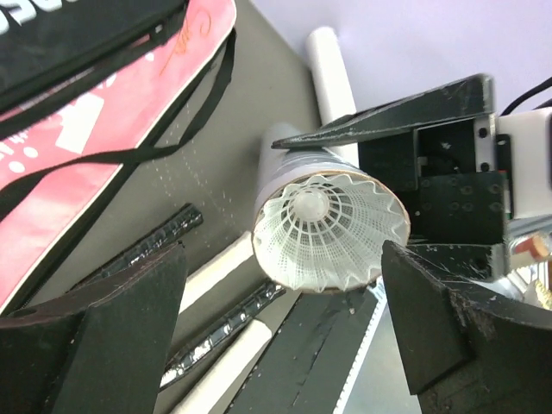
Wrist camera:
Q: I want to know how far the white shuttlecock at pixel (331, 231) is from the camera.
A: 166mm
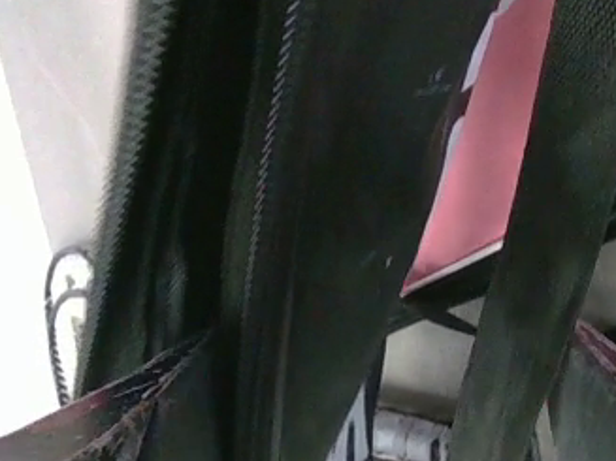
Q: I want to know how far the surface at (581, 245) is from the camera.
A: 130mm
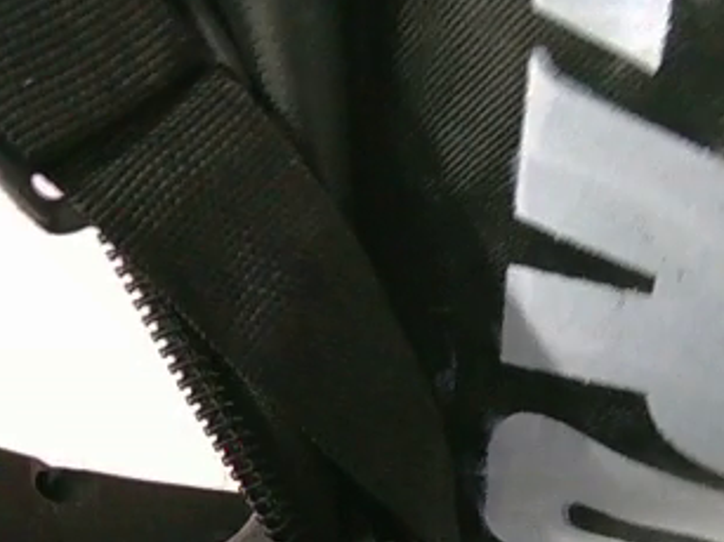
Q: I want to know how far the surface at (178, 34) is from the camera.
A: 80mm
